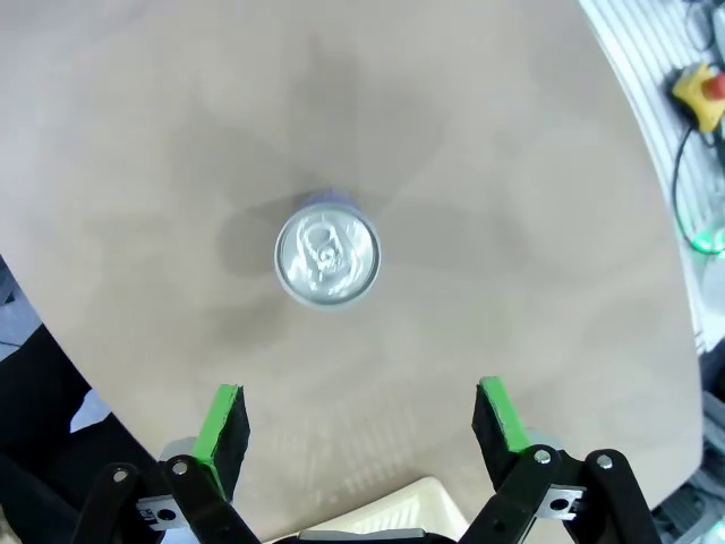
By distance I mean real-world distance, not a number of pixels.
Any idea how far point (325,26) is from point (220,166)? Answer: ~13.7 cm
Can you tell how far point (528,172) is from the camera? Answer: ~32.1 cm
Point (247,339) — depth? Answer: ~34.2 cm
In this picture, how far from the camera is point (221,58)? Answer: ~27.6 cm
